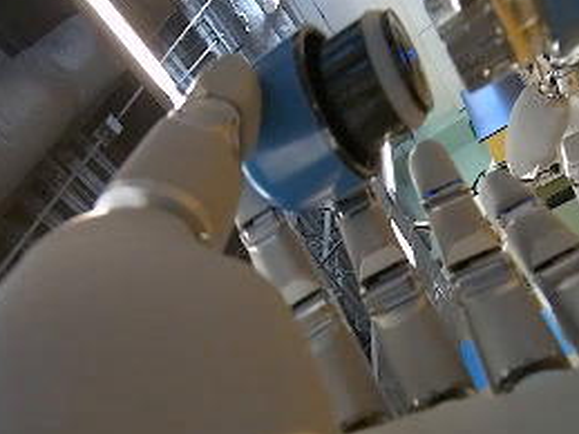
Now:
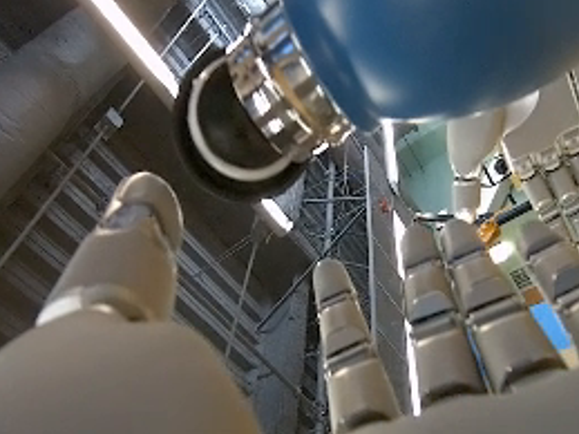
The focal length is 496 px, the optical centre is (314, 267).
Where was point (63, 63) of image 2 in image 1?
[62, 69]
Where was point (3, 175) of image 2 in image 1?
[2, 181]
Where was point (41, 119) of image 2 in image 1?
[40, 125]
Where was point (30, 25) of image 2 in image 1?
[28, 32]
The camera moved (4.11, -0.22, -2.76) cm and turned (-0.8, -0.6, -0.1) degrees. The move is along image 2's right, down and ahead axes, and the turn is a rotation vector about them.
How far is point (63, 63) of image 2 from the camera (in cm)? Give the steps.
Same point in image 1: (62, 69)
Lens distortion: small, but non-square pixels can throw off triangulation
Depth ~ 269.4 cm
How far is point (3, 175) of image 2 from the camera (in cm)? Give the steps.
Same point in image 1: (2, 181)
Lens distortion: small, but non-square pixels can throw off triangulation
Depth ~ 218.3 cm
